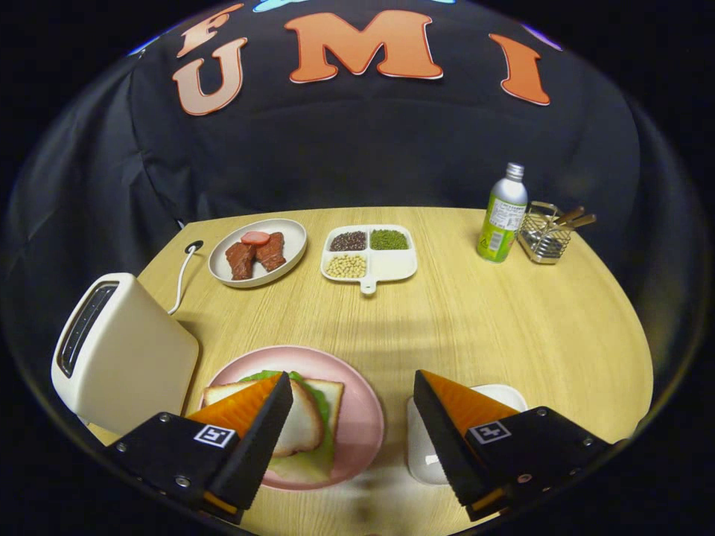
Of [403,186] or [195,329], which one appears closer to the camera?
[195,329]

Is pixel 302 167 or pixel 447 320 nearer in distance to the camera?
pixel 447 320

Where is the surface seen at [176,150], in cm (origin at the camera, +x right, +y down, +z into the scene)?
(-64.4, -49.8, 59.6)

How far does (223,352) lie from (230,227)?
1.326ft

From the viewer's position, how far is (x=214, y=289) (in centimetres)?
38.7

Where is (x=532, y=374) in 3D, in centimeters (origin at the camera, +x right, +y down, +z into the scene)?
(23.1, 15.6, 22.8)

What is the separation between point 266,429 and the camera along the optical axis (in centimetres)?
8.1

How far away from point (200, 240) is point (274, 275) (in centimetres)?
31.4

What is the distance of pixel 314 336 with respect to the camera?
12.11 inches

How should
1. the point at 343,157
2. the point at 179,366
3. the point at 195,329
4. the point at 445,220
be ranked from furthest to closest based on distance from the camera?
the point at 343,157, the point at 445,220, the point at 195,329, the point at 179,366

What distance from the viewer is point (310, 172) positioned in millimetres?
635

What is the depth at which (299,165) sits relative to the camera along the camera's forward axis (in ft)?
2.04

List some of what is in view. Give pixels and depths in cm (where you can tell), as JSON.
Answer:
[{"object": "white tray", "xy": [425, 450], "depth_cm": 16.9}, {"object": "wire basket", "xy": [543, 239]}, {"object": "bottle", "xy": [503, 216], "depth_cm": 34.1}, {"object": "toaster", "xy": [124, 356]}, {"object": "leafy greens", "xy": [319, 401], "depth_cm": 21.1}, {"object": "pink plate", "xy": [367, 417], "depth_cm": 20.5}]

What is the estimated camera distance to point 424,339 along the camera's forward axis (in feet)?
0.97

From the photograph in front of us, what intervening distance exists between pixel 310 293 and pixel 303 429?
9.47 inches

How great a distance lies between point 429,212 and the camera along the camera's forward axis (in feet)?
1.87

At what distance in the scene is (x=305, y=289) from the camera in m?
0.38

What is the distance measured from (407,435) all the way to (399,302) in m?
0.21
